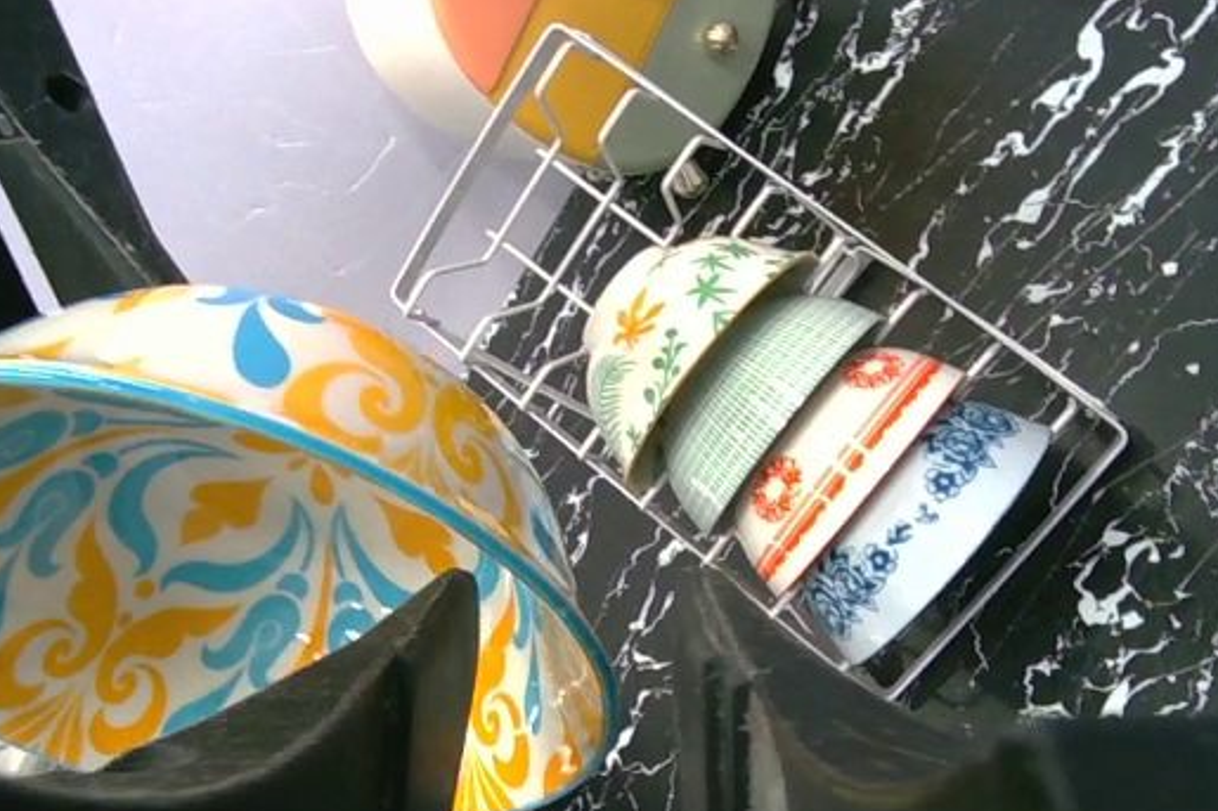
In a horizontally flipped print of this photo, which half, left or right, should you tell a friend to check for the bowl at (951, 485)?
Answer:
left
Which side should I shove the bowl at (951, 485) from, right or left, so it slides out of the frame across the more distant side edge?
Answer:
right
